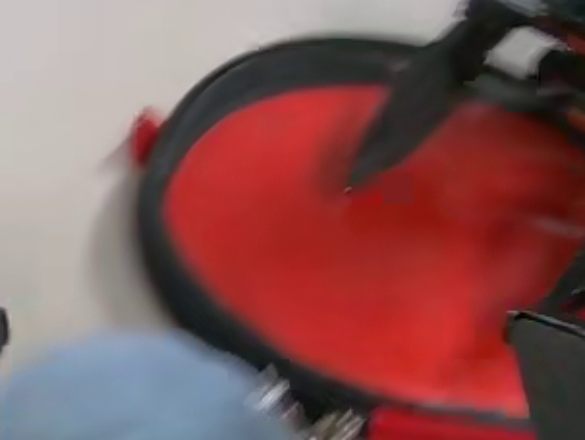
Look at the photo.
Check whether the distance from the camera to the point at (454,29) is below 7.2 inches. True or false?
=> false
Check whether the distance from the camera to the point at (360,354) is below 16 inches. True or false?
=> true
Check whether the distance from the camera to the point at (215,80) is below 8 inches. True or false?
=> false
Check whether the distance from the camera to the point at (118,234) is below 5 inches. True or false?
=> false
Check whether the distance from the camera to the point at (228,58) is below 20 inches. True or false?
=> true
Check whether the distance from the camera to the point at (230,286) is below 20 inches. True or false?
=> true
